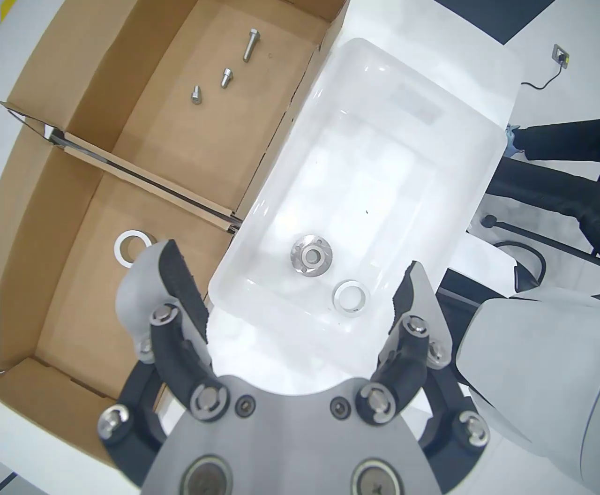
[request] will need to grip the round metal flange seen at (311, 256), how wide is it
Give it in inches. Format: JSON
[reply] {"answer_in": 2.2}
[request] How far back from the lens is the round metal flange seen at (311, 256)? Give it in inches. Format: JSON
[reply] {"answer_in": 11.7}
